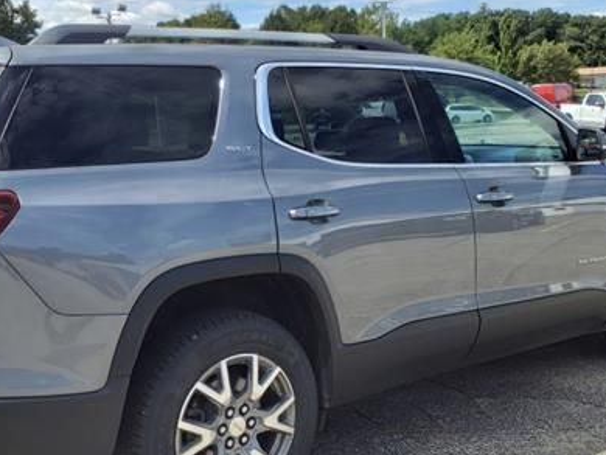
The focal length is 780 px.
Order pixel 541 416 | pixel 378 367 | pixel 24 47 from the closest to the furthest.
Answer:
pixel 24 47, pixel 378 367, pixel 541 416

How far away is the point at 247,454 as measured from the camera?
291 centimetres

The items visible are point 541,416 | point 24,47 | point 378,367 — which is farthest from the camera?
point 541,416

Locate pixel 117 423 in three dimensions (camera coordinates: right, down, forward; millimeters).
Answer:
(-621, 653, 2600)

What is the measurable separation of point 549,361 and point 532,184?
4.68ft

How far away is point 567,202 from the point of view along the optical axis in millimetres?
3999

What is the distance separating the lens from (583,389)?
171 inches

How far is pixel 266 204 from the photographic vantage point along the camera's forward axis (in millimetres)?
2871

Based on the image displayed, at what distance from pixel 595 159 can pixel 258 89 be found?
209 cm

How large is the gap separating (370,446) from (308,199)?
1.32 metres

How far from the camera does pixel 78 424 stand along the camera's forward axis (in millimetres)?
2526

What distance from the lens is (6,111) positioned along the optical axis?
252 centimetres

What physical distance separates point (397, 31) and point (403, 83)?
248 feet

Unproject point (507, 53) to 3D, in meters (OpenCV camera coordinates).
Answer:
(17.80, -15.23, 68.60)

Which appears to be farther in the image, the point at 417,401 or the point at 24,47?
the point at 417,401

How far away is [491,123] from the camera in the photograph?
405 centimetres

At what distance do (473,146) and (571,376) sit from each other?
5.18ft

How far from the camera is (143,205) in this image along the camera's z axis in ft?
8.51

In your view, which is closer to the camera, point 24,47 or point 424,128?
point 24,47

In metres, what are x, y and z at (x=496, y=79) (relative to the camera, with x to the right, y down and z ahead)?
(0.99, -0.76, 4.02)

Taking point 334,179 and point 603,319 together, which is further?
point 603,319

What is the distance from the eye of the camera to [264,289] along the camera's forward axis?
10.1 feet

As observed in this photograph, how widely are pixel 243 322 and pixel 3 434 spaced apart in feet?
2.93
